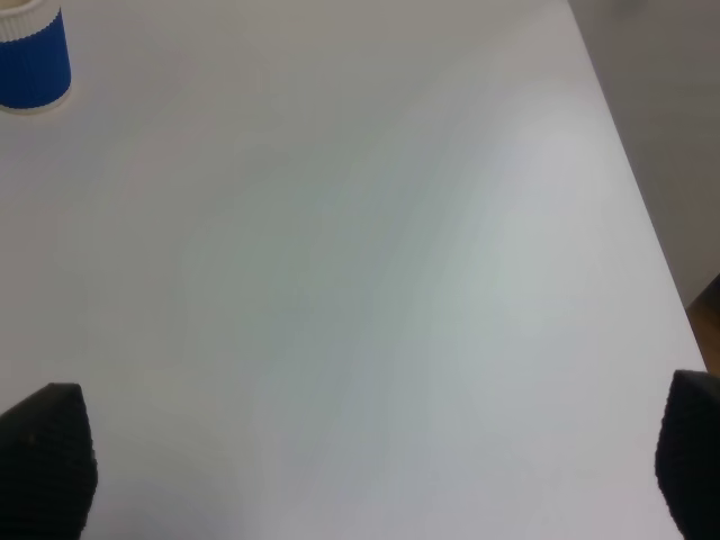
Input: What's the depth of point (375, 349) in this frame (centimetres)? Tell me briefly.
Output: From the viewpoint of this photo, point (375, 349) is 36.5 centimetres away.
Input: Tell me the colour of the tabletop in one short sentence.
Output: The tabletop is white.
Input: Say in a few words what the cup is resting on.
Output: On the table
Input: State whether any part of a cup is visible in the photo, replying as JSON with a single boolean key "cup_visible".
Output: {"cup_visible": true}
